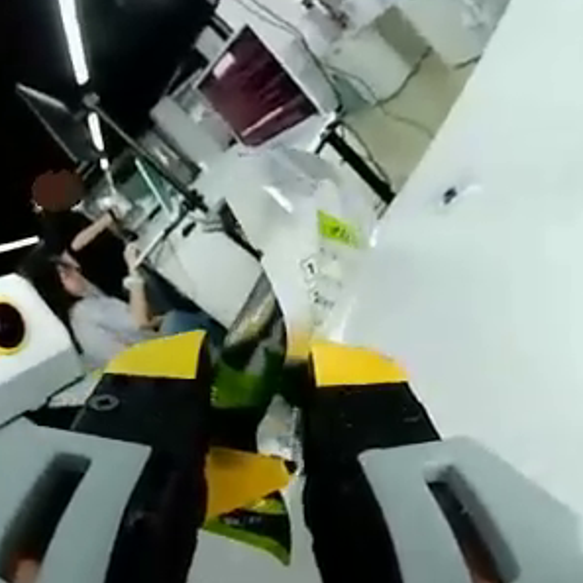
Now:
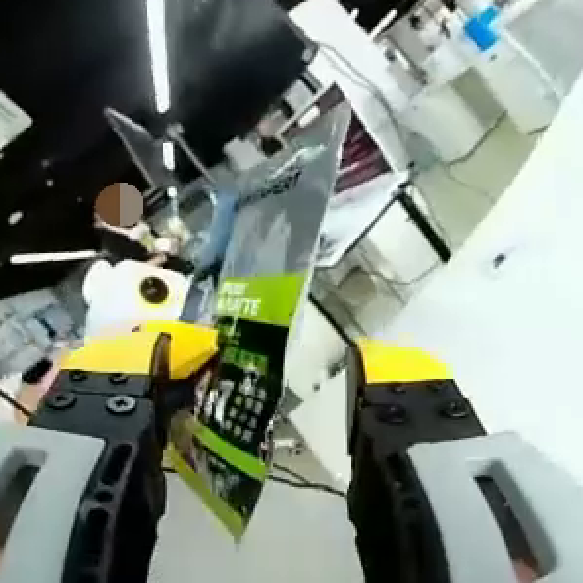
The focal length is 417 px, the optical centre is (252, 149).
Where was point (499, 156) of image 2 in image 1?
[428, 90]
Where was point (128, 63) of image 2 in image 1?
[43, 37]
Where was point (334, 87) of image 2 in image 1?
[247, 30]
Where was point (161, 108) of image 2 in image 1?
[81, 80]
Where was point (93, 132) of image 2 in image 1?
[13, 113]
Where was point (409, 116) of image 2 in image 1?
[332, 60]
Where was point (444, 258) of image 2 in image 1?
[387, 197]
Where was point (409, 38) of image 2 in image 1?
out of view
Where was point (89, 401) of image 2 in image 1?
on the gripper
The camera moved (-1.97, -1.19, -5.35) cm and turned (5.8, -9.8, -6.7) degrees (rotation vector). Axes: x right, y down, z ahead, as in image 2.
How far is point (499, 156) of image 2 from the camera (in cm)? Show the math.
Same point in image 1: (428, 90)
Lens distortion: too large to triangulate
Estimated depth ~ 287.2 cm
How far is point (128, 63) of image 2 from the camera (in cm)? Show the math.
Same point in image 1: (43, 37)
Lens distortion: too large to triangulate
Estimated depth ~ 358.4 cm
